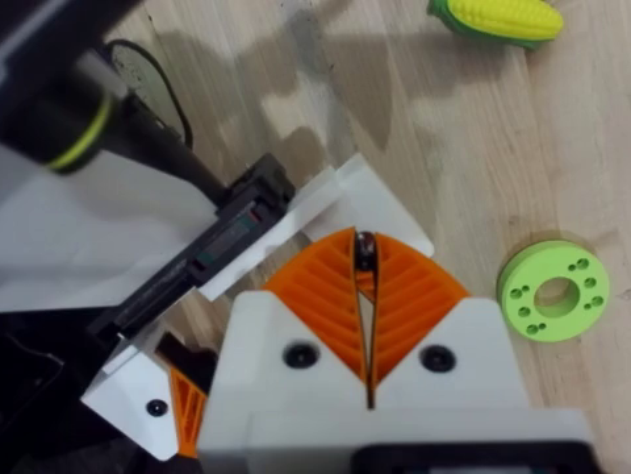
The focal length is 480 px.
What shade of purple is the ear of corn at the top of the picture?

It isn't purple; it's yellow and green.

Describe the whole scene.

A gripper with orange ribbed fingers and white mounts reaches over a pale wood-grain surface. A lime-green ring with small holes lies to the right, and a yellow toy-like ear of corn is at the top. On the left are black equipment, white material and another white and orange part.

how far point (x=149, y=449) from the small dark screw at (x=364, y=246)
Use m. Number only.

0.163

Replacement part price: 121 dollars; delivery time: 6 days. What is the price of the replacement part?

121 dollars

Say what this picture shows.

A white and orange robotic-style gripper is seen from above a wood-grain surface with a few colourful objects and some dark equipment around it.

